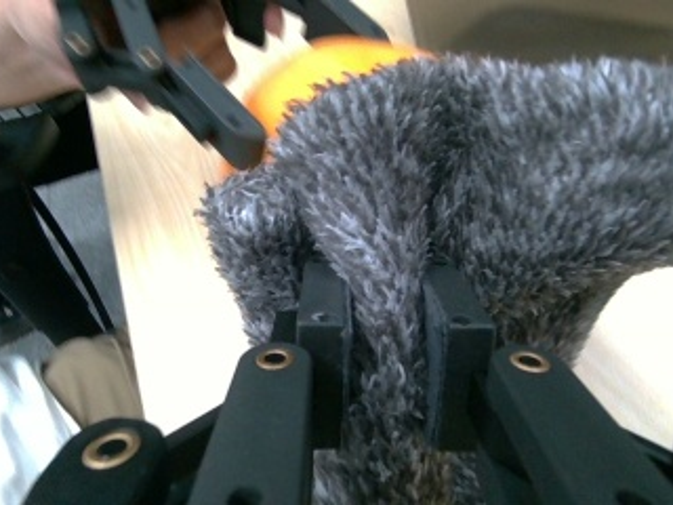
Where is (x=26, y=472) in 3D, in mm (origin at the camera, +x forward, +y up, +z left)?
(277, -136, 191)

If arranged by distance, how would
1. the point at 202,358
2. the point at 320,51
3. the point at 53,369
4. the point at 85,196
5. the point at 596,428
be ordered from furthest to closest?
the point at 85,196 → the point at 53,369 → the point at 202,358 → the point at 320,51 → the point at 596,428

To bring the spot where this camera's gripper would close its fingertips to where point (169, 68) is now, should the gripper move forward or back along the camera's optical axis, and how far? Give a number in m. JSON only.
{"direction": "forward", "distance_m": 0.030}

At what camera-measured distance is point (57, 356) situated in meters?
0.371

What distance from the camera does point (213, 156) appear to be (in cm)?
36.2

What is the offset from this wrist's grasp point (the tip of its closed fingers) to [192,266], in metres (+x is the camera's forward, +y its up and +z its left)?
(0.180, -0.002, 0.100)

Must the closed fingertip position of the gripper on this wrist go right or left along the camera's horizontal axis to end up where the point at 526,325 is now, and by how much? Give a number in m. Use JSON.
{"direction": "right", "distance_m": 0.032}

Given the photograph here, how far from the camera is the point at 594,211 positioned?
76 mm

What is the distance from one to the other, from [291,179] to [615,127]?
5.3cm

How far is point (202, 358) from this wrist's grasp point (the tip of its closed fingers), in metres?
0.165

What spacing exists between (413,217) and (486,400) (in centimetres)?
3.1

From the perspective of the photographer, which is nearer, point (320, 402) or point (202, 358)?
point (320, 402)

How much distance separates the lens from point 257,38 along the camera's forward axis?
8.53 inches

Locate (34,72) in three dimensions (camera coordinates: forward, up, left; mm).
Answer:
(256, 103, 172)

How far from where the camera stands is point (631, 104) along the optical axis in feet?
0.233

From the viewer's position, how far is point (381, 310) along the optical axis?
0.248 ft

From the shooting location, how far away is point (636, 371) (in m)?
0.196

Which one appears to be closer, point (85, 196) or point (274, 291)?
point (274, 291)

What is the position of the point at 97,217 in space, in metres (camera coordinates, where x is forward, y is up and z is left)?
(1.479, 0.114, 0.782)

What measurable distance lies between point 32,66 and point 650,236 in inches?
11.90

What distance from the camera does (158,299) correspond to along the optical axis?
281 mm

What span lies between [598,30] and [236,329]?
335 millimetres

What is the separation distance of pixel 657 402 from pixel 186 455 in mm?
198

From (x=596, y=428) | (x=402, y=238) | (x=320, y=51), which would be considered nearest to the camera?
(x=596, y=428)

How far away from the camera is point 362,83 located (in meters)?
0.075
